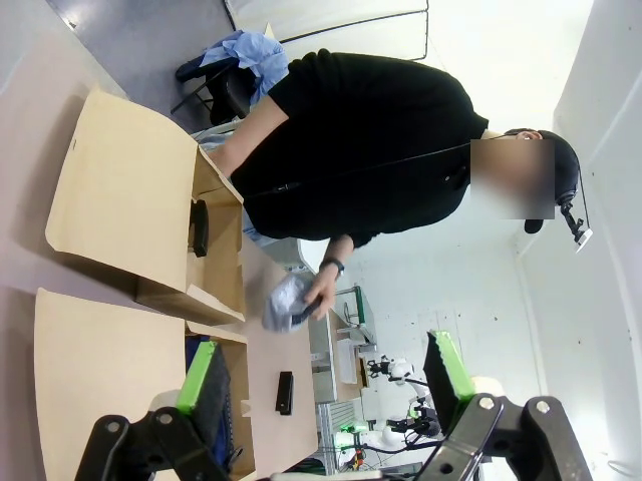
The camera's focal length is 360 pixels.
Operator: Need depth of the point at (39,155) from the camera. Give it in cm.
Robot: Roughly 30.9 cm.
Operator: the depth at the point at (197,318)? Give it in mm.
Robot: Roughly 558 mm.
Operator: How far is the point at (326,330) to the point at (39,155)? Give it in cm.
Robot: Roughly 199.7 cm.
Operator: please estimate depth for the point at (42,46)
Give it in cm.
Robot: Roughly 30.1 cm.
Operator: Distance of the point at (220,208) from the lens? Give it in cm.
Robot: Roughly 68.5 cm.
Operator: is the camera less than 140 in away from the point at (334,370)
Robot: Yep.
